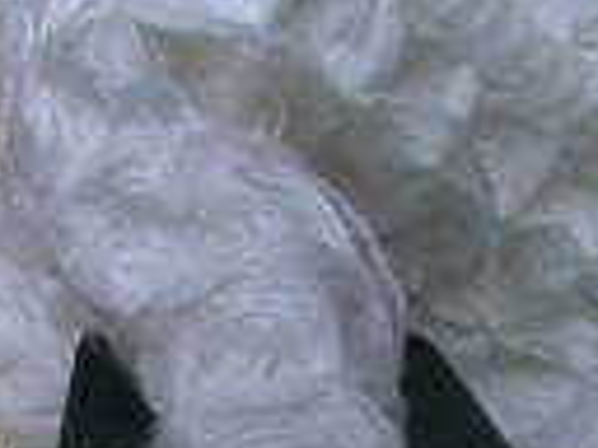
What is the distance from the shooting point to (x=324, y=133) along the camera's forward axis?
0.09 meters

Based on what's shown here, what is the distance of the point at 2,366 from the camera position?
0.323 feet

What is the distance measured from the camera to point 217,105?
86mm

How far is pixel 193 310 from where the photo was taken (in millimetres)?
80

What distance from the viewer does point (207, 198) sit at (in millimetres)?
83

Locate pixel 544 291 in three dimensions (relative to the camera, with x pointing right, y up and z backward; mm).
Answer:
(23, -7, -100)

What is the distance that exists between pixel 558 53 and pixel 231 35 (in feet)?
0.10

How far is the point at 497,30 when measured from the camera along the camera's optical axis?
9.1 centimetres

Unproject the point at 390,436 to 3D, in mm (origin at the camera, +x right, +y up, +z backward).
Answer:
(7, -16, -76)

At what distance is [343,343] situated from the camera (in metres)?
0.08

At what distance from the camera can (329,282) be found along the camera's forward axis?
83 millimetres

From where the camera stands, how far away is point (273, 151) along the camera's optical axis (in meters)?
0.09

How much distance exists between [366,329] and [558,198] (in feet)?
0.08

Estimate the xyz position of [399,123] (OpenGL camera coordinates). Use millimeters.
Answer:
(8, 8, -89)

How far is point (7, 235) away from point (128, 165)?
0.76 inches

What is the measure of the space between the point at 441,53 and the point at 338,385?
0.03 meters
